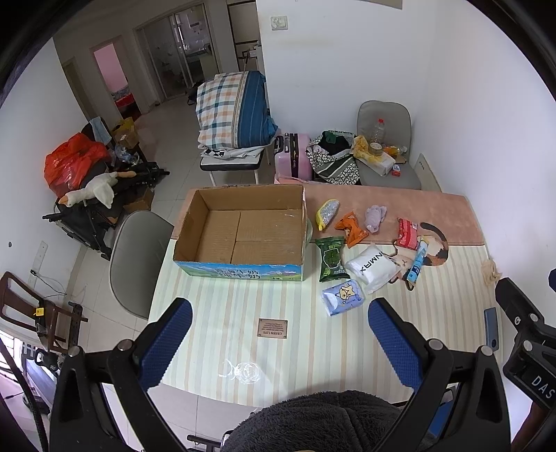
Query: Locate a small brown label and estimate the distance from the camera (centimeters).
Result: [272, 328], 50.0 cm
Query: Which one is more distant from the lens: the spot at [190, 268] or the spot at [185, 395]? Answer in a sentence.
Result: Looking at the spot at [190, 268] and the spot at [185, 395], the one further back is the spot at [185, 395].
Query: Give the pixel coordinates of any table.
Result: [312, 354]
